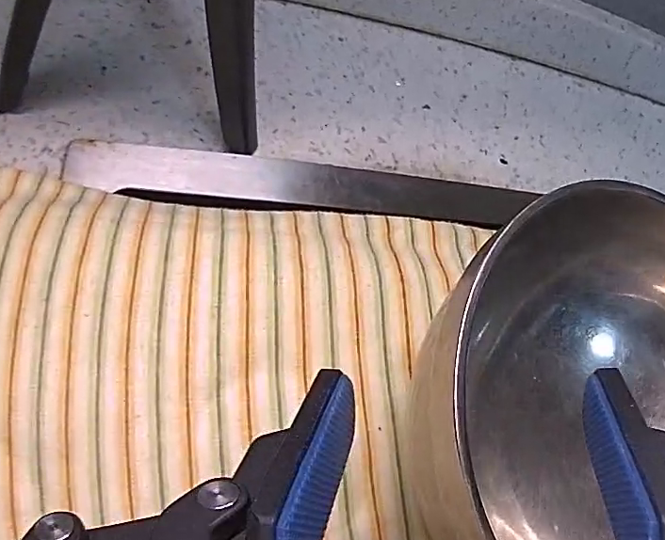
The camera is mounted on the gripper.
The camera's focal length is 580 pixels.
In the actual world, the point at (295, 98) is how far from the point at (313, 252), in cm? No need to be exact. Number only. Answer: 9
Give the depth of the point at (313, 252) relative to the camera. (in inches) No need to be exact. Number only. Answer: 8
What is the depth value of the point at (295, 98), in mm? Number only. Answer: 255
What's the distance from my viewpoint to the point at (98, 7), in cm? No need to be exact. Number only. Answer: 24
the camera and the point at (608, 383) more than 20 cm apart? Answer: no
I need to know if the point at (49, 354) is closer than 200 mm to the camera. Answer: yes
